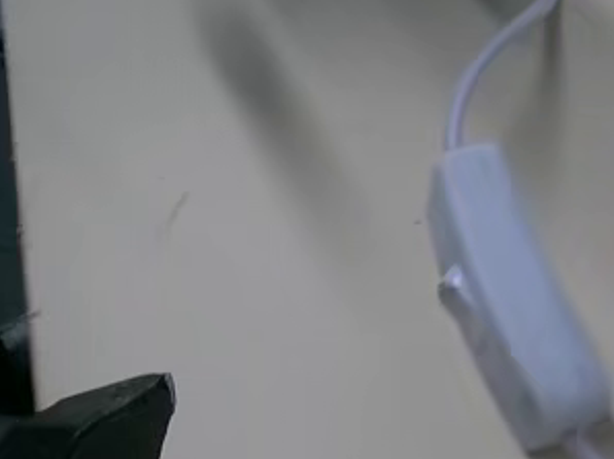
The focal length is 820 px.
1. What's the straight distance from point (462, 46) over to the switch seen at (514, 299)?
Around 11.3 centimetres.
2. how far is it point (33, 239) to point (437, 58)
Around 12.5 centimetres.
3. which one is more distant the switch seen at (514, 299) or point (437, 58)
Point (437, 58).
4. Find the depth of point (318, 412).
Around 17.3 centimetres.
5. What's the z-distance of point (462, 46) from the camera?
Around 24.2 centimetres.
